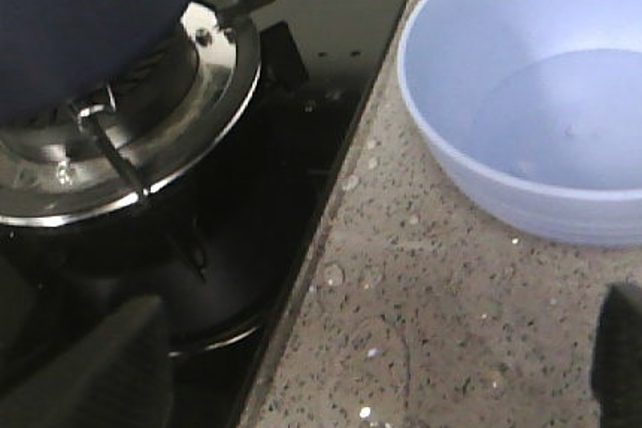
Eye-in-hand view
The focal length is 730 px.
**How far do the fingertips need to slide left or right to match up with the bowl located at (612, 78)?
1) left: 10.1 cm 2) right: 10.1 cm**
2)

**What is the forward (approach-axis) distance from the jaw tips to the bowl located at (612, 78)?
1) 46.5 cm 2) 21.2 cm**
2)

